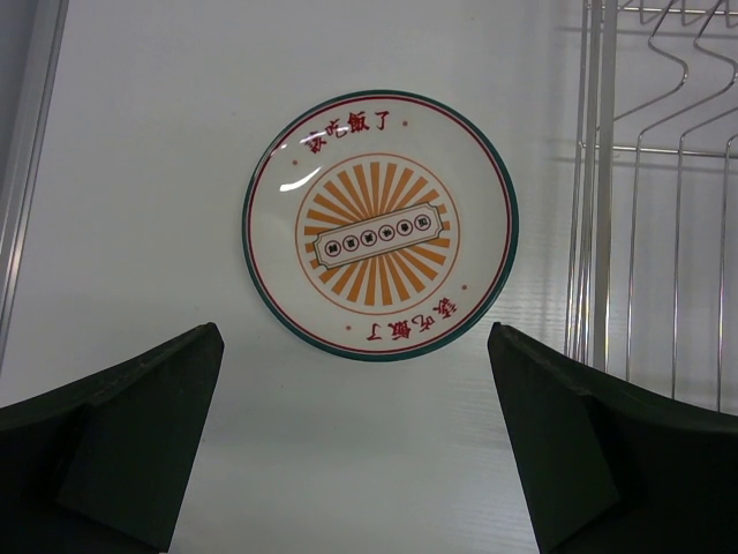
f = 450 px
i need the depth for the surface at (635, 221)
=> Depth: 33.7 centimeters.
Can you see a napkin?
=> no
Point to the sunburst plate, then give the depth in cm.
=> (378, 225), 34.5 centimeters
